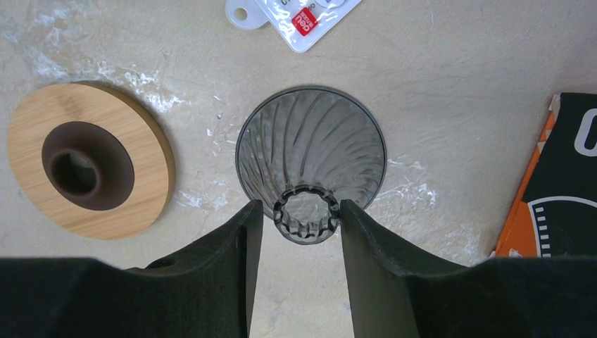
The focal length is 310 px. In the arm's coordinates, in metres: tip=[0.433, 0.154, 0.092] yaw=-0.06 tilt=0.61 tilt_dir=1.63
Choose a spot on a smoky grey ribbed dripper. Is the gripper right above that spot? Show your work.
Smoky grey ribbed dripper: at (310, 151)
Where the gripper would land: (300, 205)
Gap right in the picture ~ -0.001 m
Gap up in the picture ~ 0.010 m
Picture right, in the arm's axes = (cos(yaw), sin(yaw)) = (cos(-0.06), sin(-0.06)) = (0.998, -0.060)
Picture up, in the arm's axes = (-sin(yaw), cos(yaw)) = (0.060, 0.998)
Move = gap right * picture right + gap up * picture up = -0.001 * (0.998, -0.060) + 0.010 * (0.060, 0.998) = (0.000, 0.010) m
New position = tip + move = (0.433, 0.154) + (0.000, 0.010) = (0.433, 0.164) m
Length of the move = sqrt(0.000**2 + 0.010**2) = 0.010 m
Lined up (within 0.02 m)? 0.010 < 0.02, so yes
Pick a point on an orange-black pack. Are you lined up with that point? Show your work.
Orange-black pack: at (556, 183)
Where the gripper would land: (300, 205)
Gap right in the picture ~ 0.157 m
Gap up in the picture ~ -0.004 m
Picture right, in the arm's axes = (cos(yaw), sin(yaw)) = (cos(-0.06), sin(-0.06)) = (0.998, -0.060)
Picture up, in the arm's axes = (-sin(yaw), cos(yaw)) = (0.060, 0.998)
Move = gap right * picture right + gap up * picture up = 0.157 * (0.998, -0.060) + (-0.004) * (0.060, 0.998) = (0.156, -0.013) m
New position = tip + move = (0.433, 0.154) + (0.156, -0.013) = (0.589, 0.141) m
Length of the move = sqrt(0.156**2 + (-0.013)**2) = 0.157 m
Lined up (within 0.02 m)? 0.157 >= 0.02, so no
